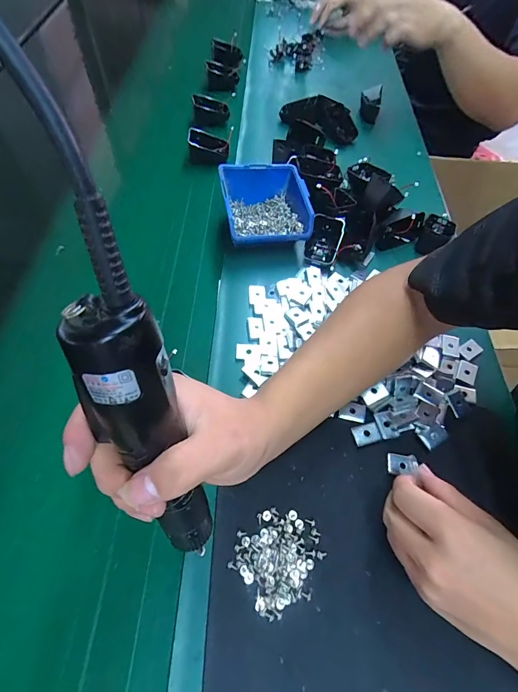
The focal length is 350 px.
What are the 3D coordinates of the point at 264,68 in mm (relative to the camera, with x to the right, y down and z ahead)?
(13, -633, 798)

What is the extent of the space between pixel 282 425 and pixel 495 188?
1.093m

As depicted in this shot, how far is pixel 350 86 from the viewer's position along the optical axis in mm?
743

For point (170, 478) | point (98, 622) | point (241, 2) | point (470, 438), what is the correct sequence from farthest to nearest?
1. point (241, 2)
2. point (470, 438)
3. point (98, 622)
4. point (170, 478)

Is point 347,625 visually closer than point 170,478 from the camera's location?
No

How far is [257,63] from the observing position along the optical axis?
80.5 cm

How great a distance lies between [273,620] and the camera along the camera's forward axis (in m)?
0.277

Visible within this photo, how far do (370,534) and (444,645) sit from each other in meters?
0.093

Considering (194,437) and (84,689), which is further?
(84,689)

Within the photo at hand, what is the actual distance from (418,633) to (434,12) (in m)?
0.828

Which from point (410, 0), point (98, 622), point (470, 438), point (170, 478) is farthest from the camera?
point (410, 0)

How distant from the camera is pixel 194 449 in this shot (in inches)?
6.93

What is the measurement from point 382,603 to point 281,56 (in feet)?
3.310

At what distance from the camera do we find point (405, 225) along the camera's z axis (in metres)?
0.484

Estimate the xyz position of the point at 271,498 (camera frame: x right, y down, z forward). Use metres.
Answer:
(0.012, 0.141, 0.324)

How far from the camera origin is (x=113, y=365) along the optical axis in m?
0.138

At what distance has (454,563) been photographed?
22.5 centimetres

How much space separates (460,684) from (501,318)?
28.5 centimetres

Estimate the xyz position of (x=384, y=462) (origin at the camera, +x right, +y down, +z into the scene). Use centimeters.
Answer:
(12.4, 11.5, 34.7)

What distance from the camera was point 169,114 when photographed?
1.416m

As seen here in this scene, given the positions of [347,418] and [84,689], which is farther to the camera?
[347,418]

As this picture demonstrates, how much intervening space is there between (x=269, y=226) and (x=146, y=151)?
1.413 m

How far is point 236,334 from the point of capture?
16.22 inches
